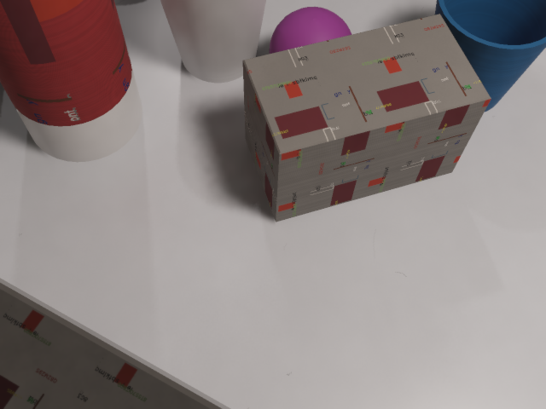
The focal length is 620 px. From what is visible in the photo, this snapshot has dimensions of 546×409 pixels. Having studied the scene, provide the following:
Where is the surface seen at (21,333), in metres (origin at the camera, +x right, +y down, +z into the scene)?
(-0.496, 0.255, 1.233)

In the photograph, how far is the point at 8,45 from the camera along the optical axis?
0.309m

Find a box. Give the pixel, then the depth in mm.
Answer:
[359,114], 329 mm

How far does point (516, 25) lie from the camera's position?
1.352ft

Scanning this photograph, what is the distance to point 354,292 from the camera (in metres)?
0.366

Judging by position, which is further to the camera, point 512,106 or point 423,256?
point 512,106

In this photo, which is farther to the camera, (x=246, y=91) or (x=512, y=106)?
(x=512, y=106)

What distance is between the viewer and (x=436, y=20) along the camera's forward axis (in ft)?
1.189

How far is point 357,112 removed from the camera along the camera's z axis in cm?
33.0

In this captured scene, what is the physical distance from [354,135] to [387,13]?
188mm

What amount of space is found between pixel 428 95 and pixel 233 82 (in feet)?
0.503

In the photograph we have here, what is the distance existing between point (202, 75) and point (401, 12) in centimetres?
16.2

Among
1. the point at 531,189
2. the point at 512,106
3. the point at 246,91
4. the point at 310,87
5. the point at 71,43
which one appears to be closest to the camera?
the point at 71,43

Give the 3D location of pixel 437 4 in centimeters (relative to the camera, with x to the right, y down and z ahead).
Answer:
(9.9, -12.1, 37.7)

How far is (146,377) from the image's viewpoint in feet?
3.928

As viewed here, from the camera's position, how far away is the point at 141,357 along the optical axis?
0.346 meters

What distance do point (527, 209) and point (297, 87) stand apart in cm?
17.2

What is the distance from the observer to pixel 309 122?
1.071 ft
